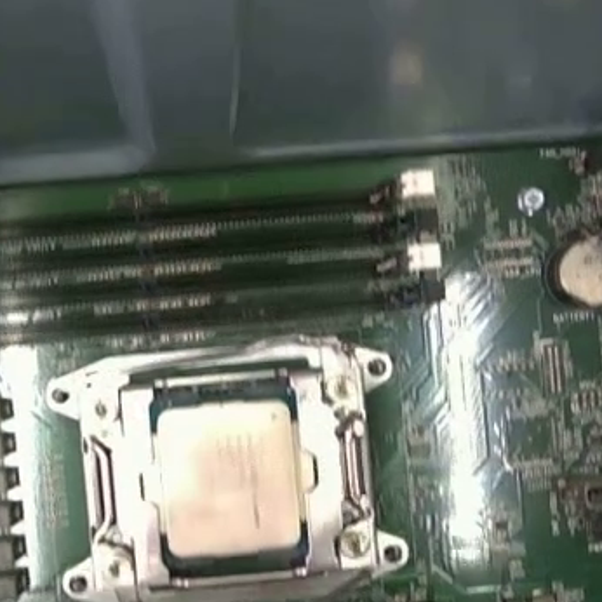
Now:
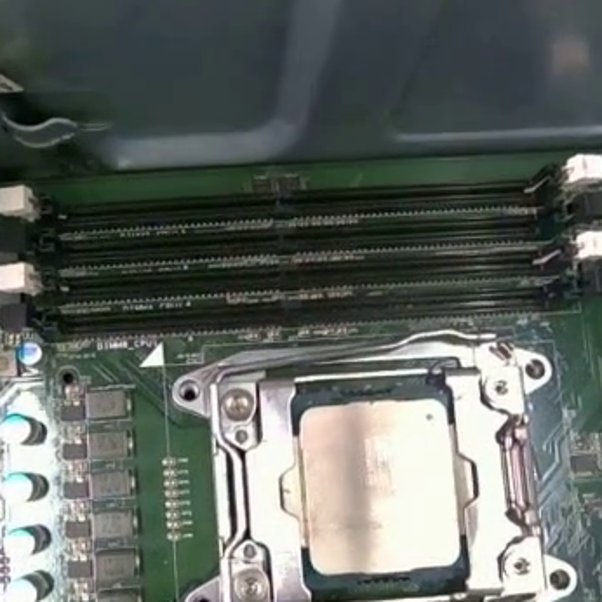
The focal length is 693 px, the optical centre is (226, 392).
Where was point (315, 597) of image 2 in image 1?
[173, 575]
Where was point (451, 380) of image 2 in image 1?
[295, 382]
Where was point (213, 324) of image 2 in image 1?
[82, 332]
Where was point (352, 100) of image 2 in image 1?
[191, 128]
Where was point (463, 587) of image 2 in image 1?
[304, 563]
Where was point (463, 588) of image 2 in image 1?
[304, 565]
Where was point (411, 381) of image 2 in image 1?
[262, 383]
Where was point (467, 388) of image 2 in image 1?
[309, 389]
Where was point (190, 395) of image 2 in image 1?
[62, 399]
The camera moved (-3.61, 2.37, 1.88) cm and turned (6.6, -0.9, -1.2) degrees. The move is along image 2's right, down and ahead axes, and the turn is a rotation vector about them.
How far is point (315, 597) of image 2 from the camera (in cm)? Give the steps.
Same point in image 1: (173, 575)
Lens distortion: small
With the camera's turn undone = (173, 575) rotated by (-6.6, 0.9, 1.2) degrees = (177, 662)
Parallax in x = 177 - 315 = -138 px
Pixels from centre = 177 - 226 = -49 px
Depth = (focal length * move right - pixels from centre * move ahead) / parallax = (693 * (-3.61) - (-49) * 1.88) / (-138) = (-2501.73 - (-92.12)) / (-138) = -2409.61 / (-138) = 17.5 cm
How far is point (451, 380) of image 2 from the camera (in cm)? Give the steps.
Same point in image 1: (295, 382)
Lens distortion: small
With the camera's turn undone = (295, 382) rotated by (-6.6, 0.9, 1.2) degrees = (306, 464)
Parallax in x = 306 - 451 = -145 px
Pixels from centre = 306 - 226 = 80 px
Depth = (focal length * move right - pixels from centre * move ahead) / parallax = (693 * (-3.61) - 80 * 1.88) / (-145) = (-2501.73 - 150.4) / (-145) = -2652.13 / (-145) = 18.3 cm
